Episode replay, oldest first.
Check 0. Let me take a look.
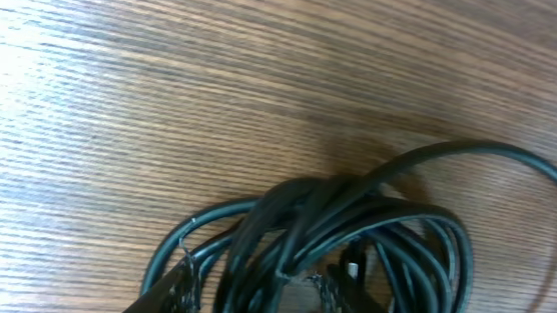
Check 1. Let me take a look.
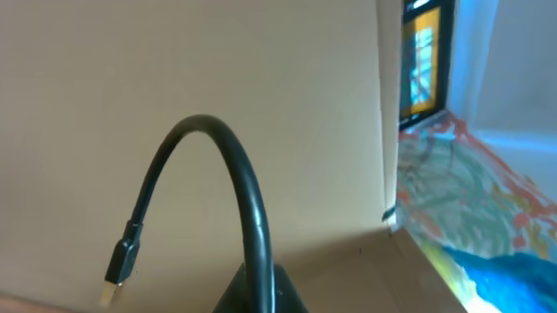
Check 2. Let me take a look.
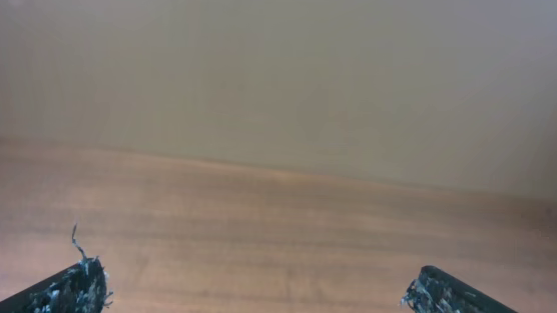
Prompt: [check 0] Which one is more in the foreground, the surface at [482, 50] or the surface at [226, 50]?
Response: The surface at [226, 50], by the look of it.

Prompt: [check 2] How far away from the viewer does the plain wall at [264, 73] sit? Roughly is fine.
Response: It's 58 cm away.

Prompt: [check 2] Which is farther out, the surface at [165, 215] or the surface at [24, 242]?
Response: The surface at [165, 215] is further.

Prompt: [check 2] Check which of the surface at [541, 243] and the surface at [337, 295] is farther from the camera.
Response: The surface at [541, 243] is further away.

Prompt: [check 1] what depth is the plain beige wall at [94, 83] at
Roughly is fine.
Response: About 35 cm from the camera.

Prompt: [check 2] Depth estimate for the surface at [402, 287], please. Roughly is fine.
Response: It's 40 cm away.

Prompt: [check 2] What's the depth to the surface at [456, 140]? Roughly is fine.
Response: About 67 cm from the camera.

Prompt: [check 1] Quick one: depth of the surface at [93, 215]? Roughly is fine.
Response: Maybe 49 cm.

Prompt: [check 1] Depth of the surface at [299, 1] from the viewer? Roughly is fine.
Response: Looks like 37 cm.

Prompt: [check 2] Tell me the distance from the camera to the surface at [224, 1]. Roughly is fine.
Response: Approximately 53 cm.

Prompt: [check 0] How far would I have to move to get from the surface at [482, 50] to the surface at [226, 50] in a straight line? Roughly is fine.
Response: Just about 11 cm.

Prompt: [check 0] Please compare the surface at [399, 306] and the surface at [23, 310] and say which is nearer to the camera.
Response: That's the surface at [23, 310].

